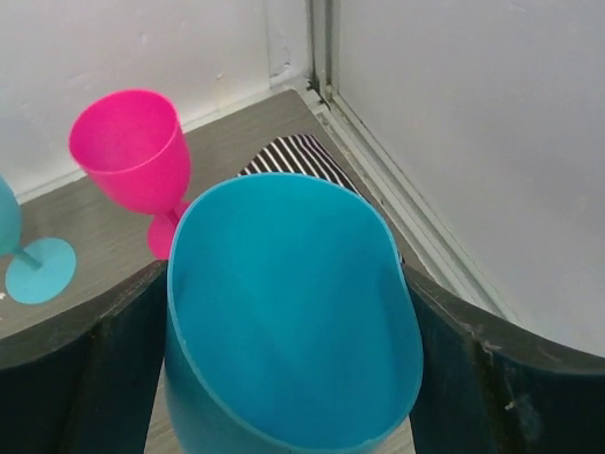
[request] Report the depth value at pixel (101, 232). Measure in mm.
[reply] 484 mm
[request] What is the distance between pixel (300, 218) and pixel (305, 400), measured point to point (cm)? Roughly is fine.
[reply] 7 cm
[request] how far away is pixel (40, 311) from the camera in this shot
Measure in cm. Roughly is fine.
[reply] 44 cm
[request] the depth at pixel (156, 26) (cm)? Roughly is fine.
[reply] 46 cm
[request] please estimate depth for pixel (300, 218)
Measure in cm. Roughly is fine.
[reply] 16 cm
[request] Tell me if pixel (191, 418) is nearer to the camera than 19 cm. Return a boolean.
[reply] True
